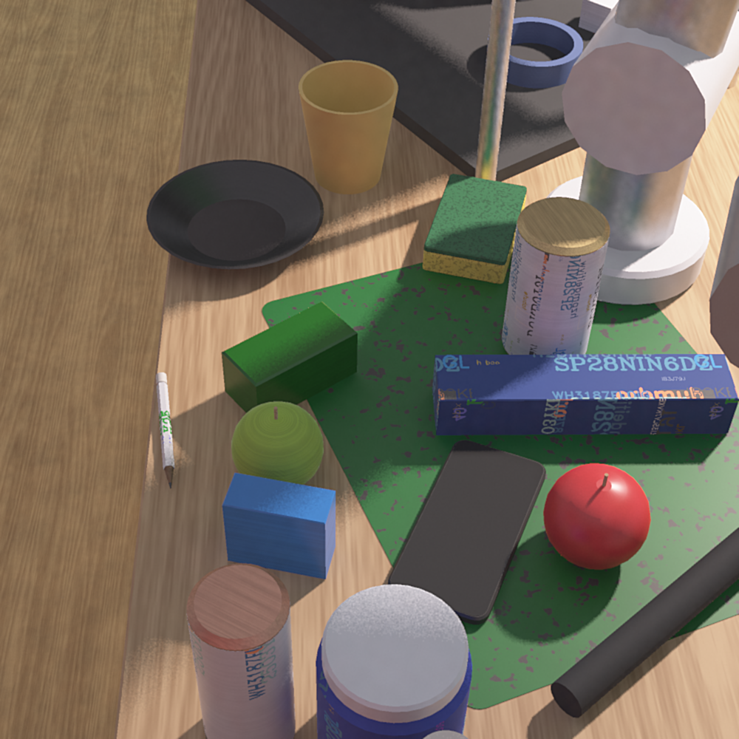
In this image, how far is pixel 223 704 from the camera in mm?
658

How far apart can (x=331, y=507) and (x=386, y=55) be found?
610 mm

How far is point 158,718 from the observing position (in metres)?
0.733

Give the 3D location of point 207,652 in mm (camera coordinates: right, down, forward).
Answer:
(-82, 143, 626)

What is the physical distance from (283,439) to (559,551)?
19.4cm

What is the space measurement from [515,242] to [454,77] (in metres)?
0.375

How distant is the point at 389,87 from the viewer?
1.068m

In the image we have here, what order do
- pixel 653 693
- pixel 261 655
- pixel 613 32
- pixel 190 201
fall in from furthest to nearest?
pixel 190 201 → pixel 613 32 → pixel 653 693 → pixel 261 655

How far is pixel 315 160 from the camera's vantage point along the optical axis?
108.5 centimetres

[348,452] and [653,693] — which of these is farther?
[348,452]

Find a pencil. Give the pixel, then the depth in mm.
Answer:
(165,426), 887 mm

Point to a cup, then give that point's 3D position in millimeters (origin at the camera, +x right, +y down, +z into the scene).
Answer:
(347, 135), at (-18, -197, 1041)

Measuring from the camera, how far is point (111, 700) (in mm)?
1566

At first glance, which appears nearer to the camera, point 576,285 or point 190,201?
point 576,285

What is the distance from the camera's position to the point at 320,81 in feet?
3.546

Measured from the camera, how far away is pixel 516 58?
46.82 inches

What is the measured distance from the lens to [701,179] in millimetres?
1122

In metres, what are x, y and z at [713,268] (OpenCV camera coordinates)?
(0.288, -0.084, 1.034)

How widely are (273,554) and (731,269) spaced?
0.473 metres
